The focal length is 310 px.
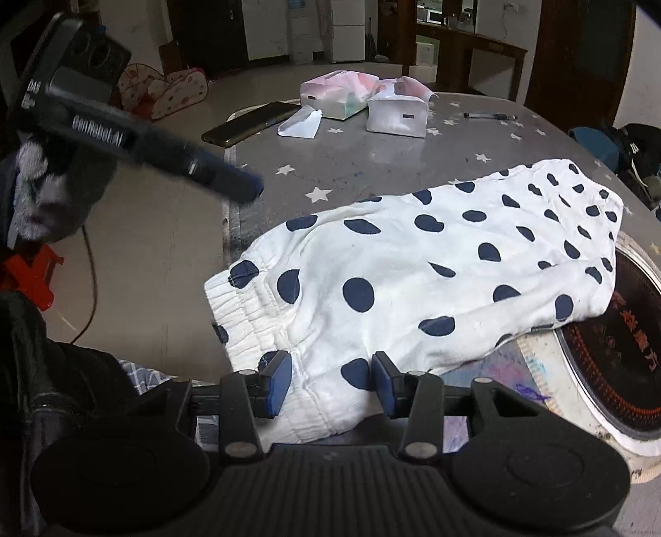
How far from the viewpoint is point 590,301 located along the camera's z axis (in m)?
0.192

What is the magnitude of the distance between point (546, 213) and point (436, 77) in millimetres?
3729

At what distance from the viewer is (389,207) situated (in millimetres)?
249

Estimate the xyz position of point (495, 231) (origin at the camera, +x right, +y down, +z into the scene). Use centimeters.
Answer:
(14.4, -4.9, 24.1)

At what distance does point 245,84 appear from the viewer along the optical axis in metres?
2.936

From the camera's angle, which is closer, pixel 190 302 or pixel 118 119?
pixel 118 119

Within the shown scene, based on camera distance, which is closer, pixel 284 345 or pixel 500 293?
pixel 284 345

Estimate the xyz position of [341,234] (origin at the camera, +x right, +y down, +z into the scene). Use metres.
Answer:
(0.006, -0.036, 0.207)

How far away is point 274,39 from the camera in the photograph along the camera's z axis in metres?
3.353

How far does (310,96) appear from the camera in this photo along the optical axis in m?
0.413

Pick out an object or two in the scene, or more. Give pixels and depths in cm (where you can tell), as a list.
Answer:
- dark phone (252, 122): 42.8 cm
- pen (490, 116): 47.2 cm
- round dark hob (620, 355)
- loose tissue (302, 124): 38.9 cm

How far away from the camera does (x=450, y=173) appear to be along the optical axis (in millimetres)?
338

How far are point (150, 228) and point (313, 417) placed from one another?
1.655 meters

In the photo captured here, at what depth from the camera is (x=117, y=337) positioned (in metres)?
1.025

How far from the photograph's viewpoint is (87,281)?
1214 millimetres

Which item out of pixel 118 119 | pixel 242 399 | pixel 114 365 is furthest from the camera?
pixel 114 365

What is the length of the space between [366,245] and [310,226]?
4.3cm

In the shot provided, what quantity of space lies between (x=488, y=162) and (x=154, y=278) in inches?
51.68
